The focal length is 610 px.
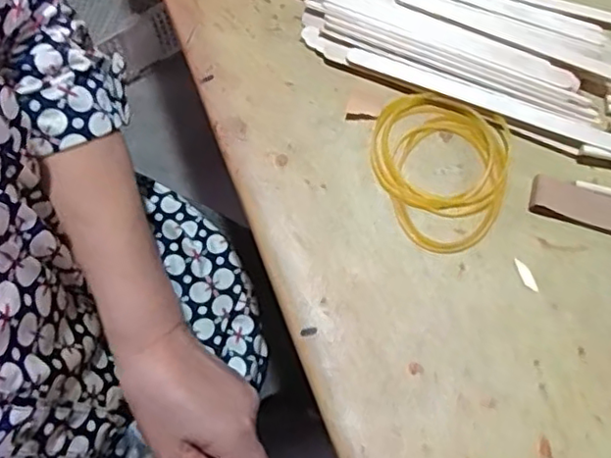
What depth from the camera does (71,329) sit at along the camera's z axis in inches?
14.74

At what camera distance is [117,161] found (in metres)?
0.39

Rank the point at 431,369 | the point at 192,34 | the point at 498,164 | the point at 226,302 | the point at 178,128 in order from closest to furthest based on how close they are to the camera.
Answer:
1. the point at 431,369
2. the point at 498,164
3. the point at 192,34
4. the point at 226,302
5. the point at 178,128

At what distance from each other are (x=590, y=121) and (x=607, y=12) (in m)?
0.08

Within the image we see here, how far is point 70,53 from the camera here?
37.1cm

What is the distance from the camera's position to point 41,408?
33.3cm

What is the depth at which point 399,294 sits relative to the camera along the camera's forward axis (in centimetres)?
29.9

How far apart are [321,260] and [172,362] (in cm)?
14.0

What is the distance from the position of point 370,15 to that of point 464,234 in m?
0.14

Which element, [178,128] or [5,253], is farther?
[178,128]

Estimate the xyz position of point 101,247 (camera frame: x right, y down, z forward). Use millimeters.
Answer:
(-126, 10, 382)

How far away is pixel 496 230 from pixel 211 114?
0.16m

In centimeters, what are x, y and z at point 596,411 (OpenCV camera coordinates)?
(12.8, 7.8, 28.1)

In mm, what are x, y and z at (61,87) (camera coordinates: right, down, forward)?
(-150, -88, 367)

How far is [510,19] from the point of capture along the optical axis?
0.34 metres

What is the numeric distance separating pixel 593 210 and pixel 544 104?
0.06 metres

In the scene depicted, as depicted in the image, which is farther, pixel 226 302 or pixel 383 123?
pixel 226 302

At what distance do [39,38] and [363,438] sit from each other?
0.29 metres

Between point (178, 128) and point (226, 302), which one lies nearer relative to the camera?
point (226, 302)

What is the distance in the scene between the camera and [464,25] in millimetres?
340

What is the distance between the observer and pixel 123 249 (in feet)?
1.27

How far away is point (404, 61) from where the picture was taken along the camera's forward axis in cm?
33.5

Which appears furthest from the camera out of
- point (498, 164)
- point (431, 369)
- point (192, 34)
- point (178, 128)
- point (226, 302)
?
point (178, 128)
